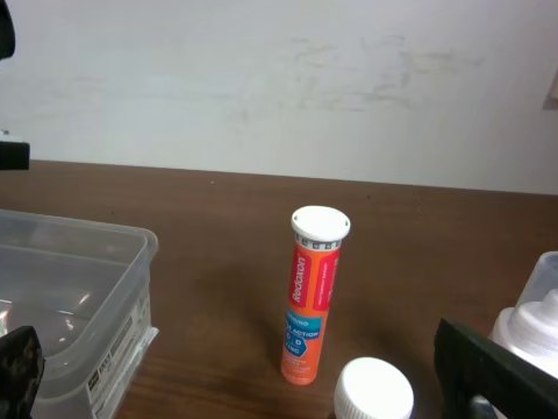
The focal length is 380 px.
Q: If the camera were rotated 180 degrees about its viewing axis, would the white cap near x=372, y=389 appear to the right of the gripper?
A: No
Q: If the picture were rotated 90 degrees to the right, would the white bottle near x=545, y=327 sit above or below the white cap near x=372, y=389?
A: Below
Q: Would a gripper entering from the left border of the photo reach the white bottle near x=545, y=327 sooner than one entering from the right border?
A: No
